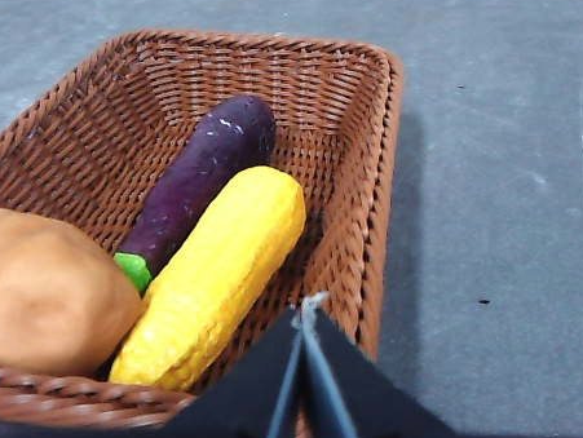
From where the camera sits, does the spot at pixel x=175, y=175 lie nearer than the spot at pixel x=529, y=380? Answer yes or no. No
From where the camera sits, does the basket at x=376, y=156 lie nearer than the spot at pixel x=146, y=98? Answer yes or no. Yes
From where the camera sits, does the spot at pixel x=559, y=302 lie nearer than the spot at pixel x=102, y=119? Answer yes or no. Yes
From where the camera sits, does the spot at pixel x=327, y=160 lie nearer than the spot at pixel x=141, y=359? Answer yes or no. No
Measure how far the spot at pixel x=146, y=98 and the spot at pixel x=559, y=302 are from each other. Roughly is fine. 28cm
